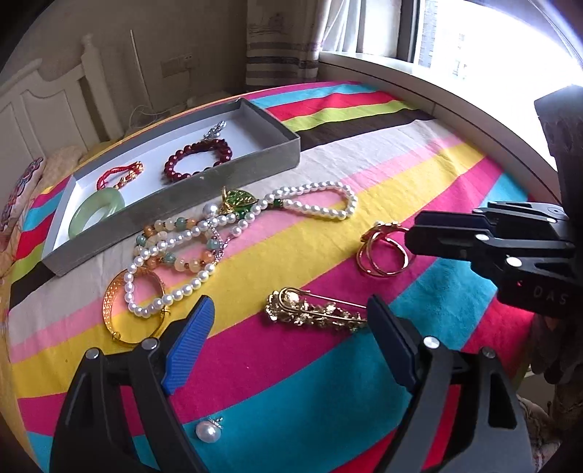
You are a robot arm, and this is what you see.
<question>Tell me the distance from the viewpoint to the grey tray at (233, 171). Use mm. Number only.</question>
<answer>180</answer>
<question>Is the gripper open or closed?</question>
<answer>The gripper is open.</answer>
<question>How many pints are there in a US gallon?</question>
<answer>8 pints</answer>
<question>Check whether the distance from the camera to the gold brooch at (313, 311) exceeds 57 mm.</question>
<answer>yes</answer>
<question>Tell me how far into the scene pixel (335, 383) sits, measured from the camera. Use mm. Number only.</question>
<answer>104</answer>
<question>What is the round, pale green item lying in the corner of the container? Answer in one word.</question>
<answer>Bangle</answer>
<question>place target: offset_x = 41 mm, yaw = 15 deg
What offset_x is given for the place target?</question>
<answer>41 mm</answer>
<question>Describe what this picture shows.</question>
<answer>A black robotic gripper reaches over a brightly striped cloth scattered with jewellery, with a grey tray holding a few more pieces behind it.</answer>
